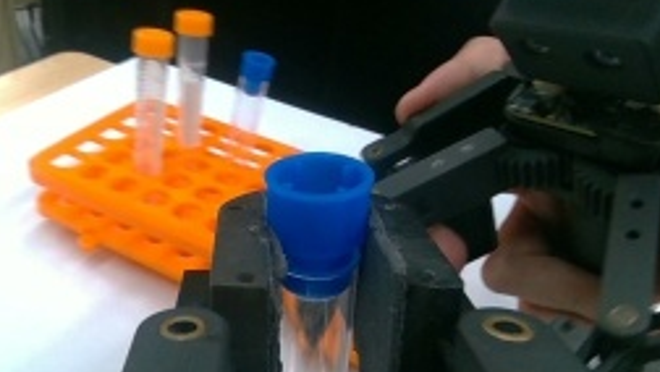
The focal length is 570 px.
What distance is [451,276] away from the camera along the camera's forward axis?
0.272 ft

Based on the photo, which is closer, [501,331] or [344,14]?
[501,331]

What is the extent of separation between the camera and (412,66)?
108.8cm

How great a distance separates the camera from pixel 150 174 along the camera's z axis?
0.333 metres

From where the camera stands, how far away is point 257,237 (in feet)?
0.313

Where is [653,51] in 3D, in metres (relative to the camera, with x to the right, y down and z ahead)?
(0.069, -0.029, 0.136)

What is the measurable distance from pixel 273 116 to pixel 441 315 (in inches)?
17.88

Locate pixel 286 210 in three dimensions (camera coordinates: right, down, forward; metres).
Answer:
(-0.008, 0.004, 0.097)

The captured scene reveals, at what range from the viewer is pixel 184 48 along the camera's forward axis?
1.118 feet

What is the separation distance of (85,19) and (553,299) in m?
1.406

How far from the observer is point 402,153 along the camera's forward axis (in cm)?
20.0

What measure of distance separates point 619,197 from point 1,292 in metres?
0.299

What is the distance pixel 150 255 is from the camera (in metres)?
0.316

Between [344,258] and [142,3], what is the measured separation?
1.389 metres

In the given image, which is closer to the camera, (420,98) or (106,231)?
(420,98)

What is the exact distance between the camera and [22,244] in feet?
1.086

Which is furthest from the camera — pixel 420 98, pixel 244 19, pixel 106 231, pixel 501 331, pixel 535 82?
pixel 244 19

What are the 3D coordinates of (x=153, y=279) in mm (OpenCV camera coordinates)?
(-106, 56, 328)

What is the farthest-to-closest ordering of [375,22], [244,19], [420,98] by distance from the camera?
[244,19] > [375,22] > [420,98]

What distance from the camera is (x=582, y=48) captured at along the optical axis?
14.8 cm

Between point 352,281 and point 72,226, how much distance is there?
0.276 meters

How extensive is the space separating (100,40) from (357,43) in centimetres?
68.9

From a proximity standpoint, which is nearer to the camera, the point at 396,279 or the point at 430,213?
the point at 396,279
